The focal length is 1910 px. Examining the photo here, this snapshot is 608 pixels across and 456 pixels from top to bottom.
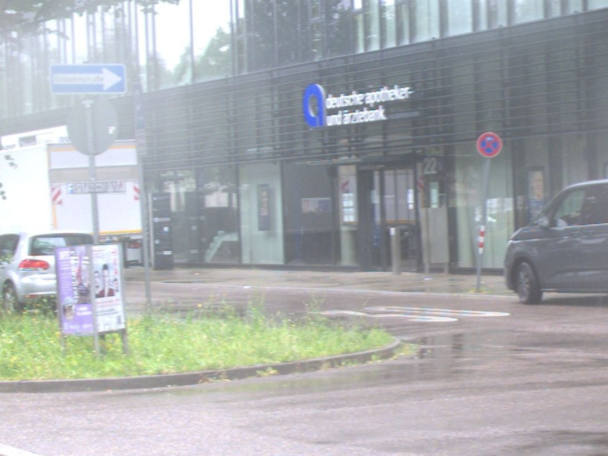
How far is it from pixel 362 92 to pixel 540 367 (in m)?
25.3

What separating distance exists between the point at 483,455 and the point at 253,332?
8.64 m

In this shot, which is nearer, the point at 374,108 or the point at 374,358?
the point at 374,358

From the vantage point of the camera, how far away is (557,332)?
24314 mm

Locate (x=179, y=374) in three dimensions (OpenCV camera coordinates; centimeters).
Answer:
(-117, 137, 1796)

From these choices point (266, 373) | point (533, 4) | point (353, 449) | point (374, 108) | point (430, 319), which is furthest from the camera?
point (374, 108)

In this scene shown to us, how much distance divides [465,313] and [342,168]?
1977 cm

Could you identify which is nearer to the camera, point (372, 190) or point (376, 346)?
point (376, 346)

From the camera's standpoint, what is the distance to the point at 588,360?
19498 mm

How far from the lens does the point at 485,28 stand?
133 ft

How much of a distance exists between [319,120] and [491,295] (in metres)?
16.0

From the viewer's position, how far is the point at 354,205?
168ft

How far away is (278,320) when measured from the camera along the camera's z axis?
70.3ft

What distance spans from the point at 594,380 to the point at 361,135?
26926 millimetres

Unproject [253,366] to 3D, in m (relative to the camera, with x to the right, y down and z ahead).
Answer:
(-0.49, 1.34, 18.56)

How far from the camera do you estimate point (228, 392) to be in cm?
1833

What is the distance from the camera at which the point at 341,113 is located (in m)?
44.4

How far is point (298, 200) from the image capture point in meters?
54.6

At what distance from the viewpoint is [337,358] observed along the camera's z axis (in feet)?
64.9

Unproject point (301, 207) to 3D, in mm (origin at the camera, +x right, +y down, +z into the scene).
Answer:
(-63, -499, 47796)

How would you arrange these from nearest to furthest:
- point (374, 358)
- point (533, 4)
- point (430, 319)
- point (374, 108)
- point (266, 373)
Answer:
point (266, 373) < point (374, 358) < point (430, 319) < point (533, 4) < point (374, 108)

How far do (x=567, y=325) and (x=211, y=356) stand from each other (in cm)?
759

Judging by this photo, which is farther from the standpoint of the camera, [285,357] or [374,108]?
[374,108]
